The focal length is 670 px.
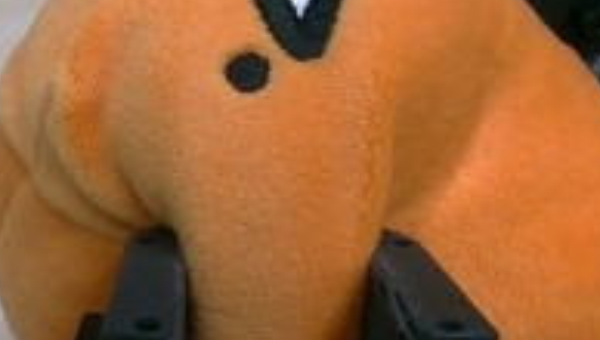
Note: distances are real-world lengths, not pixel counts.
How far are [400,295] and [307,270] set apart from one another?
0.043ft

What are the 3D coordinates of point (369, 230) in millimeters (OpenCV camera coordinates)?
(9, 8, 91)

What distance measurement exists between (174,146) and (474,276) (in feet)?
0.15

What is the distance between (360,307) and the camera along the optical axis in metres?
0.09

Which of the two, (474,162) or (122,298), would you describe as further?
(474,162)

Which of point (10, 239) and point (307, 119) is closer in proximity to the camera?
point (307, 119)

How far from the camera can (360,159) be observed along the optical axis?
90 millimetres

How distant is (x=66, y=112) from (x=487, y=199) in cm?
6.2

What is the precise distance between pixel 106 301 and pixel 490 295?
5.9 centimetres

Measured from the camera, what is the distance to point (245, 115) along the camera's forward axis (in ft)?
0.29

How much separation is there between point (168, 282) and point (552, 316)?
0.06 metres

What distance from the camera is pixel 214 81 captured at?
0.09 metres

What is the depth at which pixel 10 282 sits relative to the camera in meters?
0.11

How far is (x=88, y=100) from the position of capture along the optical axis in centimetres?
9.5

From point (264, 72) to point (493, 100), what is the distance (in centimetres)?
3.6

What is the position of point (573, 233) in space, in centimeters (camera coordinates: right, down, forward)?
(3.9, 1.0, 10.3)

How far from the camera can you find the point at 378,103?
0.315 ft

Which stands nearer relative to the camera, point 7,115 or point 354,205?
point 354,205

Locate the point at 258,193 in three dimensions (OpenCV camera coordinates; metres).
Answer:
(-0.006, 0.003, 0.088)

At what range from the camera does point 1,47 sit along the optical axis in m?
0.22

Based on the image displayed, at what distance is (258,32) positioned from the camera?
93 millimetres
